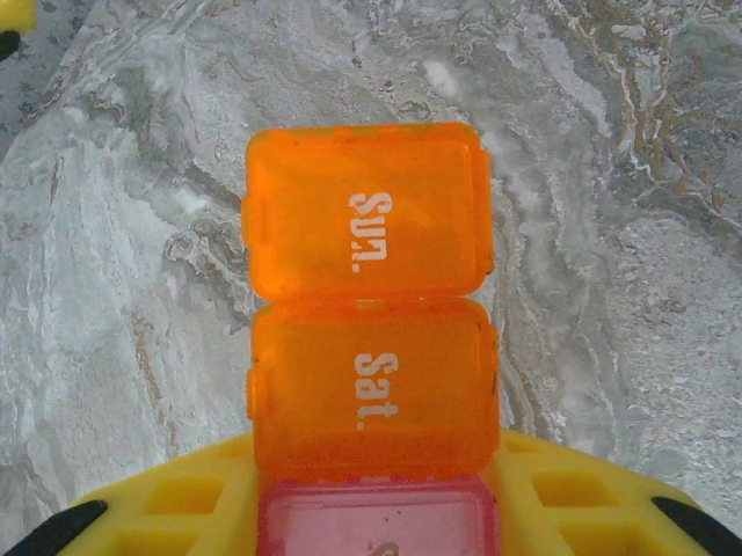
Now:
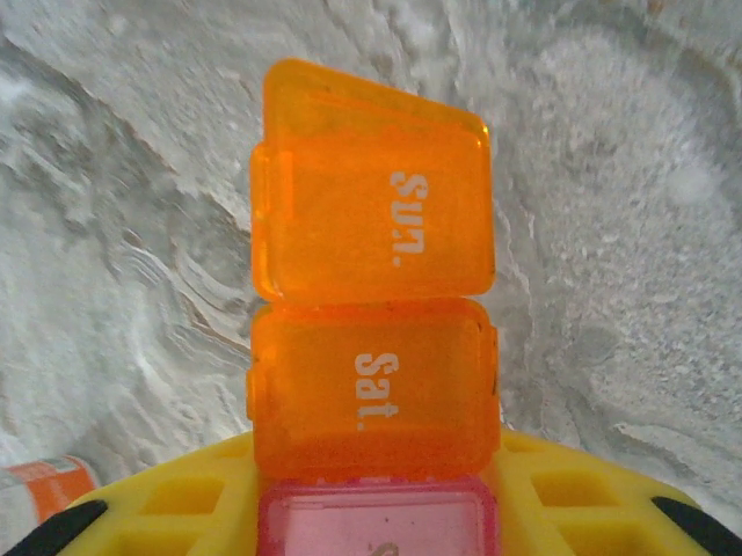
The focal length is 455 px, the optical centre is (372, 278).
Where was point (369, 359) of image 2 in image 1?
moved
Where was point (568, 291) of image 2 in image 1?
[646, 419]
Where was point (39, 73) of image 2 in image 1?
[216, 193]
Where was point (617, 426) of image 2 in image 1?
hidden
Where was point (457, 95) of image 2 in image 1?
[557, 251]
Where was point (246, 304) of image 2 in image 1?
hidden
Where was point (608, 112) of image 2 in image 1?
[680, 280]
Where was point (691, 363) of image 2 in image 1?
out of view
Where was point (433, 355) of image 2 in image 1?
moved
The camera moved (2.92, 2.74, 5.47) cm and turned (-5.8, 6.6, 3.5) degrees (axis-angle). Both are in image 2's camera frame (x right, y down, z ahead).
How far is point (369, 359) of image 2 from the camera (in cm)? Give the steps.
Same point in image 1: it moved, so can't triangulate
Estimated depth ≈ 7.1 cm
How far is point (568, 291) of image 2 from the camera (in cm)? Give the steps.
Same point in image 1: (646, 419)
Lens distortion: small
Without the rotation = (646, 419) rotated by (5.8, -6.6, -3.5) degrees = (580, 349)
Disparity in y = 349 - 291 = 58 px
Pixels from centre = 349 - 278 = 71 px
Depth = (focal length × move down - pixels from centre × move ahead) / disparity = (455 × 2.74 - 71 × 5.47) / 58 = (1246.7 - 388.37) / 58 = 858.33 / 58 = 14.8 cm
